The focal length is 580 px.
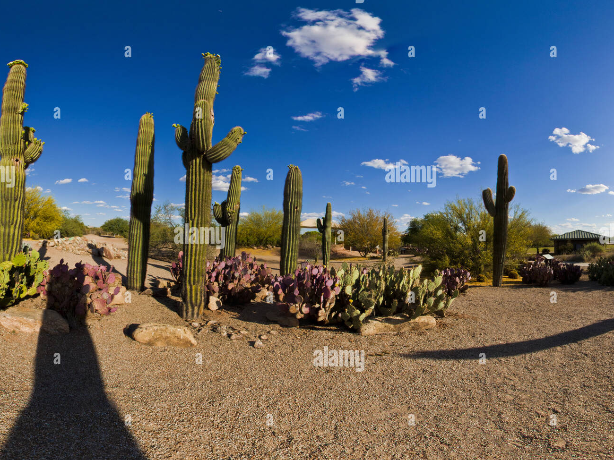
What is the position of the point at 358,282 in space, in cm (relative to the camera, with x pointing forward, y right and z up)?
(949, 72, -84)

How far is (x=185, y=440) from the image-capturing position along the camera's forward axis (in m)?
4.50

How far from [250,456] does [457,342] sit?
4.94 meters

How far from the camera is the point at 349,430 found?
498 centimetres

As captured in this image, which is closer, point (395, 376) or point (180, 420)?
point (180, 420)

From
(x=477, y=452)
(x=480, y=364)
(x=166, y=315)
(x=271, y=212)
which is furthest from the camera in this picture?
(x=271, y=212)

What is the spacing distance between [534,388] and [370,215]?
2868cm

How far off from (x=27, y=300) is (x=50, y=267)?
2993mm

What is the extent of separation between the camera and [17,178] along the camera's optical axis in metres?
8.23

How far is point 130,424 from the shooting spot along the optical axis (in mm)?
4704

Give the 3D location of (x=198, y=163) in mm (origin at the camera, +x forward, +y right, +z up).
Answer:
(8478, -1654, 987)

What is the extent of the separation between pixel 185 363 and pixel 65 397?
65.9 inches

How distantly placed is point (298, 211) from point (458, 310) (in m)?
3.51

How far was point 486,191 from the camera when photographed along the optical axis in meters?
16.7

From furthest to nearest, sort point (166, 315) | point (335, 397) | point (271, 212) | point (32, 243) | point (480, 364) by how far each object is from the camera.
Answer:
point (271, 212), point (32, 243), point (166, 315), point (480, 364), point (335, 397)

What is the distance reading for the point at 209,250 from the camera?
1118 cm

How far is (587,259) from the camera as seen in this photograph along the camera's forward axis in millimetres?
29184

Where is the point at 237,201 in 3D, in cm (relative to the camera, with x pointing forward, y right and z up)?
(1201, -150, 58)

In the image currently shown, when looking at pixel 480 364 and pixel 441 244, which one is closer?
pixel 480 364

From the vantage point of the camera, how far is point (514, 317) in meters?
10.9

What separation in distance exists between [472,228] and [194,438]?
51.5 ft

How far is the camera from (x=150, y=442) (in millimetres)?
4381

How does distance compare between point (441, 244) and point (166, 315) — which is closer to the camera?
point (166, 315)
